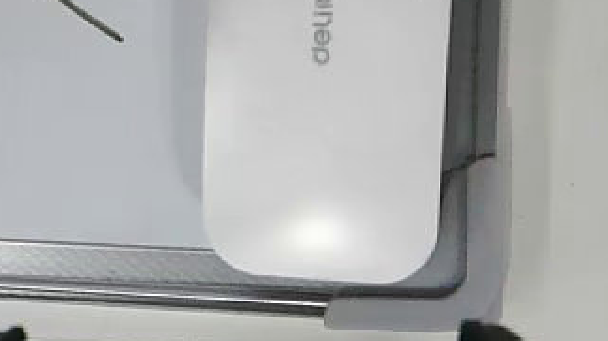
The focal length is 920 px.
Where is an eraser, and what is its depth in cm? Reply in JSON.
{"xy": [336, 21], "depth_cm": 22.9}
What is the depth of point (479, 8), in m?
0.252
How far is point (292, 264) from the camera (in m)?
0.241
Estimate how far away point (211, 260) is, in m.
0.273
